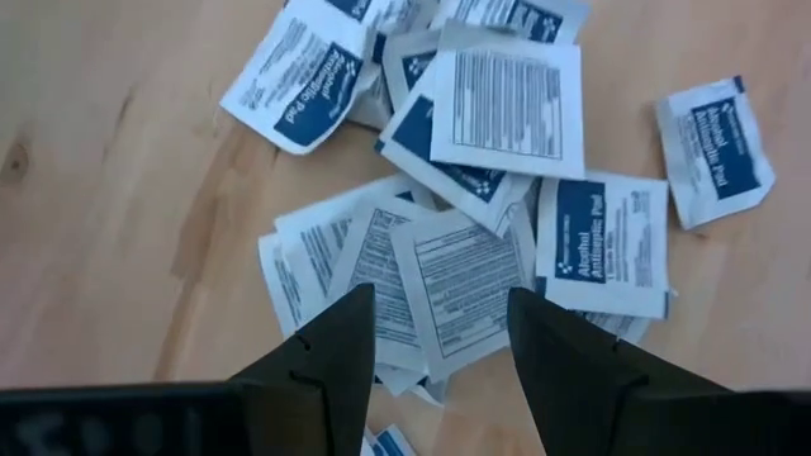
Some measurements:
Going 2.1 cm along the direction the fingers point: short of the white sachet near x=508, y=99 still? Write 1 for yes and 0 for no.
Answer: 1
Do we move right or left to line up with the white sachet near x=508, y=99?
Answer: right
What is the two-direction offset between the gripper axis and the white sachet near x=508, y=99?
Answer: 2.3 cm to the right, 5.0 cm up
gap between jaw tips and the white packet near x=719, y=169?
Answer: 12.6 cm
